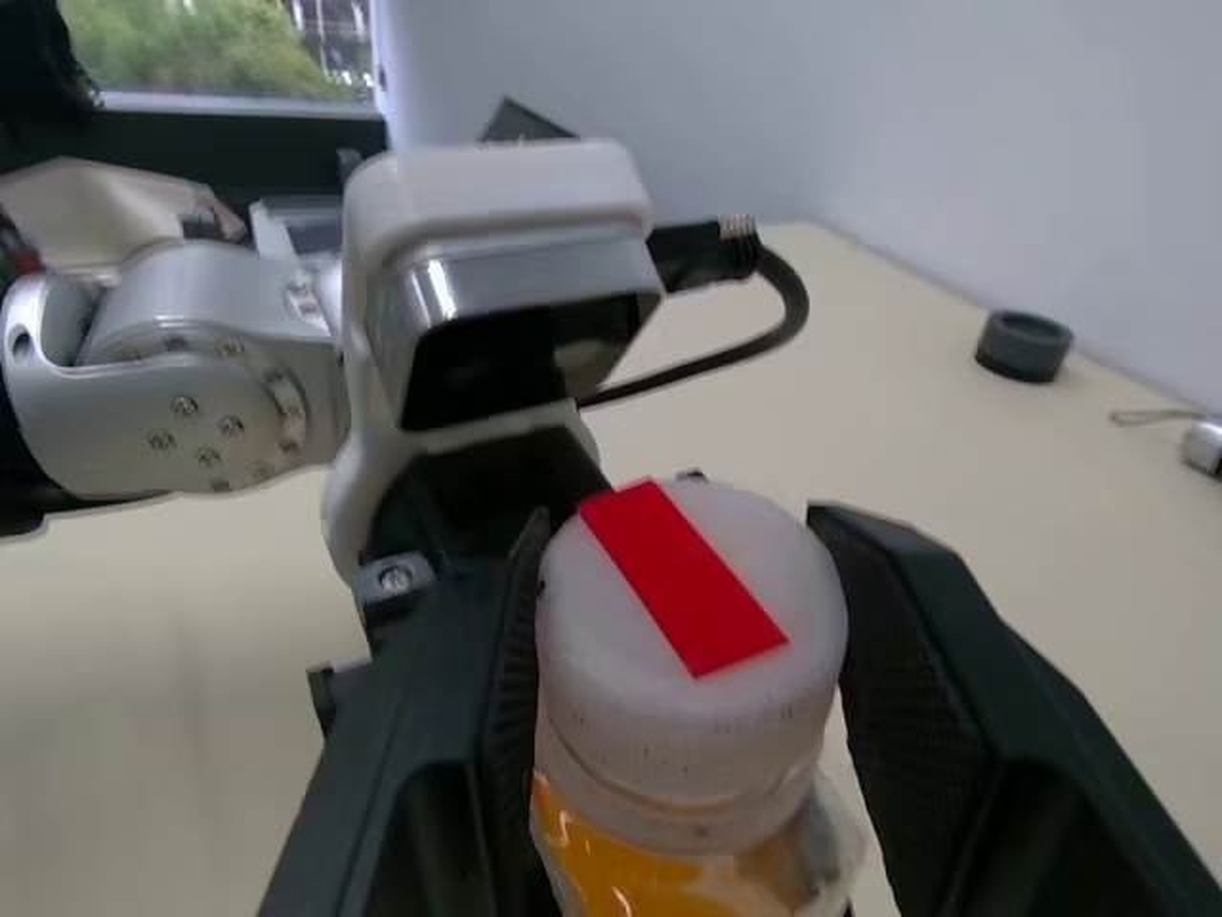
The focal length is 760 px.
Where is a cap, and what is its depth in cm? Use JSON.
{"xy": [686, 619], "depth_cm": 8.8}
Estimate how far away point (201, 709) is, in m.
0.275
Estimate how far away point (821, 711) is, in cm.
8.4
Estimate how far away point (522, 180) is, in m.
0.121
